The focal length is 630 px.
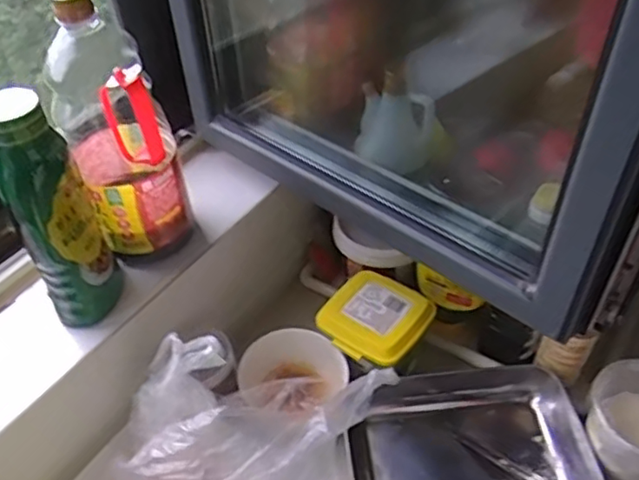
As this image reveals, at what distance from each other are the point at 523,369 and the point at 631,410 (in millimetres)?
125

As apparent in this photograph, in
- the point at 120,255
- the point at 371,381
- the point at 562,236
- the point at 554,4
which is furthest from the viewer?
the point at 554,4

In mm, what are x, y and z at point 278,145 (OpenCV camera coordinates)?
(-50, -114, 771)

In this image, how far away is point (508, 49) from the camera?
3.699 feet

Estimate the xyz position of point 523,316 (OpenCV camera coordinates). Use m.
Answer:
(0.191, 0.072, 0.597)

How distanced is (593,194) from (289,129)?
0.391m

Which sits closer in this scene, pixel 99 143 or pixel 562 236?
pixel 562 236

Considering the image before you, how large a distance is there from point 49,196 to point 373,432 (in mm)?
460

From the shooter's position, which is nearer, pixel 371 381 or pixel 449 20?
pixel 371 381

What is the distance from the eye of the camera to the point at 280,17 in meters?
0.803

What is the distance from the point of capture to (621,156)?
475 mm

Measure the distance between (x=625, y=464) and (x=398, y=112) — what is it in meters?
0.442

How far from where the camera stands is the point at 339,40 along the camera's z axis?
2.697 feet

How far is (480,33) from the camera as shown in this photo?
1.126 m

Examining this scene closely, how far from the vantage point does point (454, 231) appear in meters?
0.652

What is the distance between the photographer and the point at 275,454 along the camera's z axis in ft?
1.806

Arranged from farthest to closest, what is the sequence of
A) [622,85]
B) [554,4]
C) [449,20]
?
[449,20] → [554,4] → [622,85]

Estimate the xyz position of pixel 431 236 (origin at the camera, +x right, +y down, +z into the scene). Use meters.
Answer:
(0.113, -0.003, 0.645)

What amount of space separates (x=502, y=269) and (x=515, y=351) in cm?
22.9

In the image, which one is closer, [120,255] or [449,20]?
[120,255]

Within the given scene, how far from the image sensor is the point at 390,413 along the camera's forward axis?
2.525ft

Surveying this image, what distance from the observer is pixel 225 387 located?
2.389 ft

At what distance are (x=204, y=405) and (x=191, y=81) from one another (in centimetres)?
39.3
